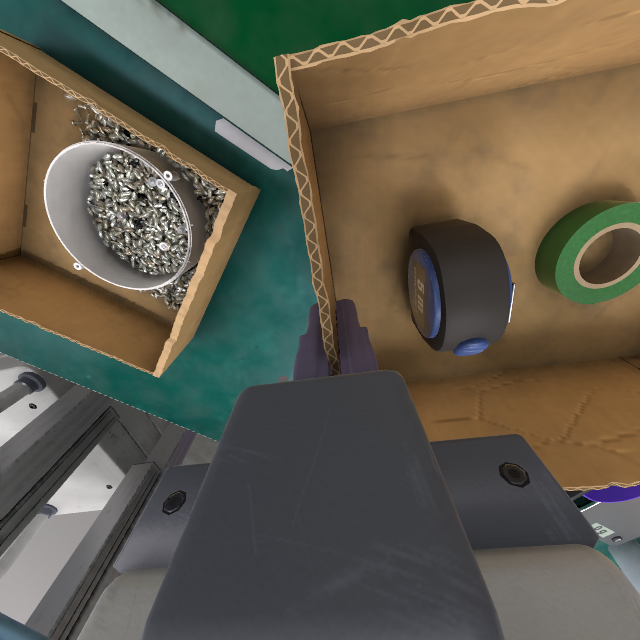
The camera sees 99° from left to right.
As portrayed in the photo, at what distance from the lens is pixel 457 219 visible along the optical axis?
167mm

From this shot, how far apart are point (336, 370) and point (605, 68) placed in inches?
8.06

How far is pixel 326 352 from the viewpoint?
110mm

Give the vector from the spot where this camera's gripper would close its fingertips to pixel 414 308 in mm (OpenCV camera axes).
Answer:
(54, -3, 10)

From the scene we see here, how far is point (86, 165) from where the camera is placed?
0.251 meters

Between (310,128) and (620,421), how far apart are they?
26.4 cm

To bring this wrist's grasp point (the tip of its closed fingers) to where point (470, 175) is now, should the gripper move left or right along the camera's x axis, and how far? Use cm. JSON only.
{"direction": "right", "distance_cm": 8.3}

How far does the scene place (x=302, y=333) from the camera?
0.355 meters

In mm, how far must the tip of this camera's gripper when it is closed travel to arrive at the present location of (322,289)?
72

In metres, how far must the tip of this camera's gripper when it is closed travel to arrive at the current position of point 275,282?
0.171

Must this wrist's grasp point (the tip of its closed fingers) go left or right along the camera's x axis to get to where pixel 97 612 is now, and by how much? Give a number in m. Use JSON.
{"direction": "left", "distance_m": 0.043}

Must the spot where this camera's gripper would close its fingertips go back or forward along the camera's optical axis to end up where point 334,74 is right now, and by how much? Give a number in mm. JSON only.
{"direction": "back", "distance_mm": 90}

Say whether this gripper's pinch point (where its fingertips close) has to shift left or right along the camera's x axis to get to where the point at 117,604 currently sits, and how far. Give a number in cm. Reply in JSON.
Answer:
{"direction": "left", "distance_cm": 4.0}

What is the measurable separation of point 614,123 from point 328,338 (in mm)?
204

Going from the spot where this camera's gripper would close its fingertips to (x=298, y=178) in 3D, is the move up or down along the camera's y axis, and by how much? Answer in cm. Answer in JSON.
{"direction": "up", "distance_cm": 3.8}

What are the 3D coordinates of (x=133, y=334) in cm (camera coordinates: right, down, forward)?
(-21.3, 1.7, 31.0)

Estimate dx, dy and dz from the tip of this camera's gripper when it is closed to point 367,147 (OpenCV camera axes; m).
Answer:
(0.020, -0.097, -0.010)

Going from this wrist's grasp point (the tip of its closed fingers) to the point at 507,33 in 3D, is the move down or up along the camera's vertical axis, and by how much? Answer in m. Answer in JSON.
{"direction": "up", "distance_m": 0.076}

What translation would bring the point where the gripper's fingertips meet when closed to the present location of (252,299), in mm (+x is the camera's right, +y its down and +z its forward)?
(-91, -21, 165)

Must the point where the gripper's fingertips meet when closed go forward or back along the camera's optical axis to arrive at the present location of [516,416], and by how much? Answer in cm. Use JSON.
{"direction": "forward", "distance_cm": 2.2}
